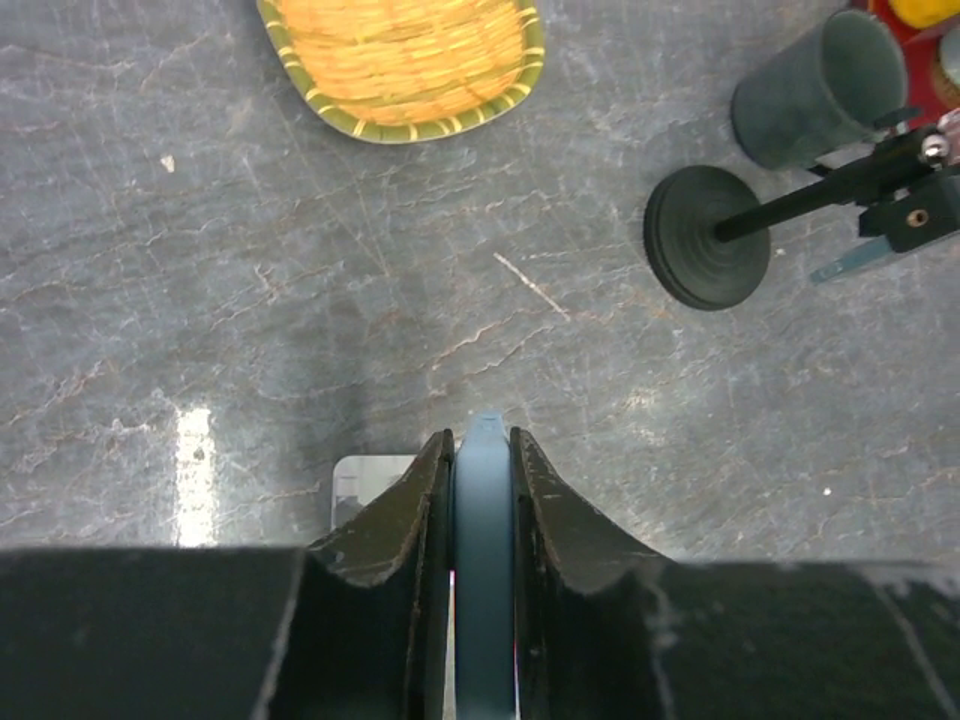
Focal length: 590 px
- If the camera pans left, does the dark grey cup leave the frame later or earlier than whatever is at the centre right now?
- earlier
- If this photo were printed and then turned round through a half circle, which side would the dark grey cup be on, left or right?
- left
